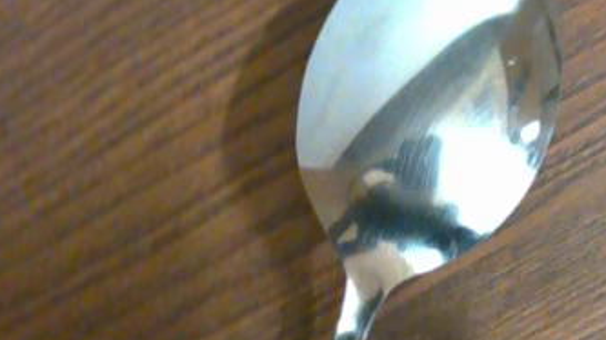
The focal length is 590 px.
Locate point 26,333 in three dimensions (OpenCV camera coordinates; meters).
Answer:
(-0.055, 0.033, 0.124)

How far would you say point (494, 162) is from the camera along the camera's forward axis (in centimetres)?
9.2

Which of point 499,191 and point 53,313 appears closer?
point 499,191

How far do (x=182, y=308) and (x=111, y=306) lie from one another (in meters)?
0.014

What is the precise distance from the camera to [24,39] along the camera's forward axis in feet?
0.394

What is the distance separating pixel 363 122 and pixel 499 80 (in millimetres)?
23

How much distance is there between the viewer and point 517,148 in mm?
92

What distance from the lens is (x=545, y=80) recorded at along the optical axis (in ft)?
0.303

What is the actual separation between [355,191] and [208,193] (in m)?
0.033

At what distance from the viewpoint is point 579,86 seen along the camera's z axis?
101mm

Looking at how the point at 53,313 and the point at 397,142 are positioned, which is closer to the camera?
the point at 397,142

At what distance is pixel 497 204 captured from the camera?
0.092 m

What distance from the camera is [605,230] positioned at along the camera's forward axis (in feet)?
0.333

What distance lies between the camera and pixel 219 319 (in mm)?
116

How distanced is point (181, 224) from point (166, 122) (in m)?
0.019

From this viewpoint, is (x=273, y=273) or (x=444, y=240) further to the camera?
(x=273, y=273)

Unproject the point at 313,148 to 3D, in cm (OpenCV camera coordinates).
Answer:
(0.2, -0.3, 9.7)

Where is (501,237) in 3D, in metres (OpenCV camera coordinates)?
(0.037, 0.012, 0.105)

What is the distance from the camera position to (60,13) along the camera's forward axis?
0.118 meters
